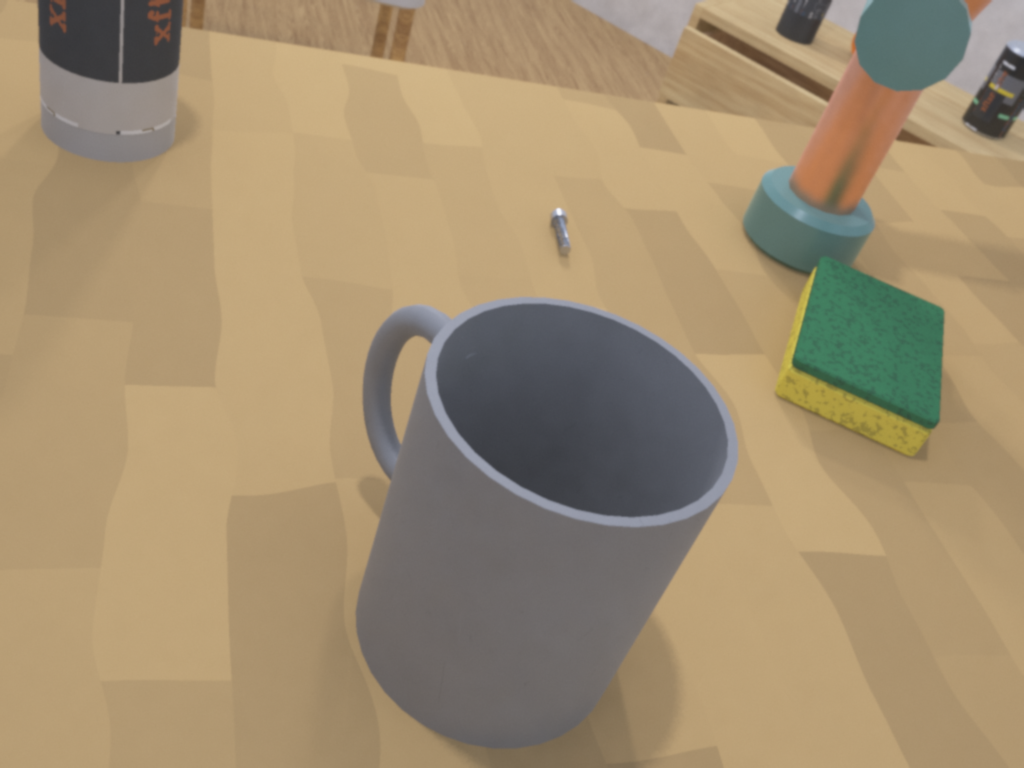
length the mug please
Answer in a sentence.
The length of the mug is about 13.7 cm.

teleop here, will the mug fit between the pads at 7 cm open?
no

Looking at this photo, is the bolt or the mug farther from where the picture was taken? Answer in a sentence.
Of the two, the bolt and the mug, the farther is the bolt.

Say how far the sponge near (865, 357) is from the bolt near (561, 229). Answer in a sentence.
Between the sponge near (865, 357) and the bolt near (561, 229), the distance is 16.6 cm.

